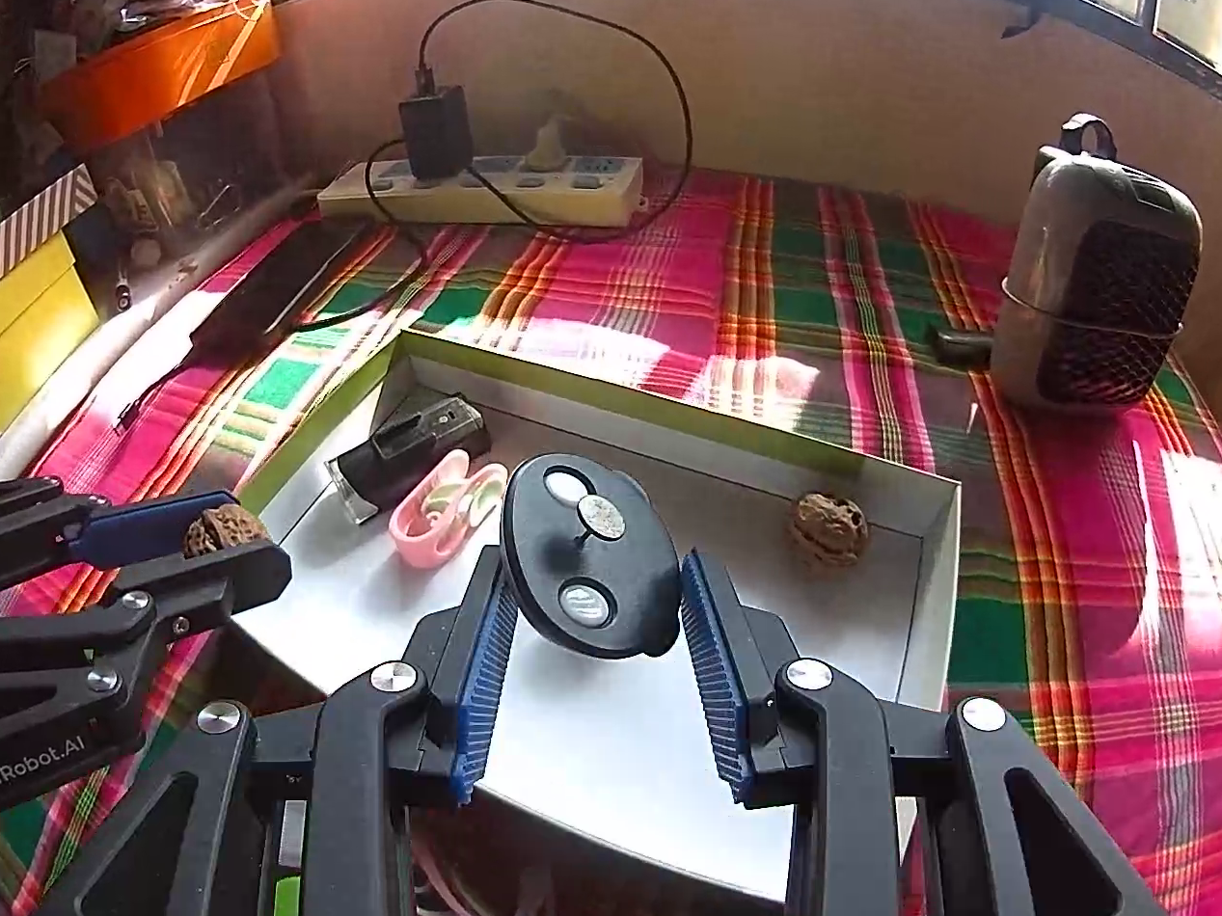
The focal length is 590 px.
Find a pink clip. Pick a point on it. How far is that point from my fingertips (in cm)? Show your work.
Where the fingertips would meet: at (597, 578), depth ≈ 12.9 cm
Pink clip: at (449, 505), depth ≈ 20.9 cm
Ahead = object depth - fingertip depth = 20.9 - 12.9 = 8.0 cm
Right of the fingertips ≈ -5.3 cm
Down from the fingertips ≈ -0.4 cm
Total distance = √(ahead² + right² + down²) = √(8.0² + (-5.3)² + (-0.4)²) = 9.6 cm
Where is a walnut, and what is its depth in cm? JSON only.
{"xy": [829, 531], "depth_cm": 18.3}
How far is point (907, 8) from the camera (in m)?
0.318
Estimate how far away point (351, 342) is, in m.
0.317
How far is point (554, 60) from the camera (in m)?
0.435
